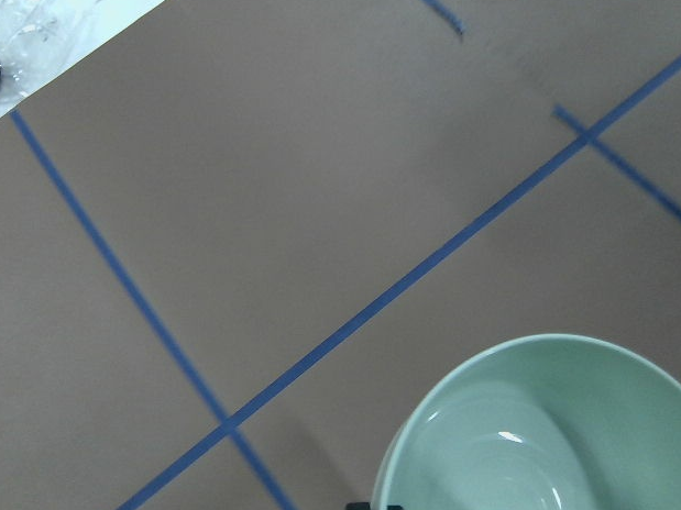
Input: Guess how far the bowl at column 538, row 443 is from the lens.
Output: 219 mm
Input: Which one is less deep in the scene, pixel column 103, row 152 or pixel column 191, row 388?
Output: pixel column 191, row 388
Input: Give me the range from the camera to pixel column 557, row 446.
Output: 220 mm
Input: I'm checking: pixel column 448, row 47 further than 900 mm from the camera? True or false?
Output: false
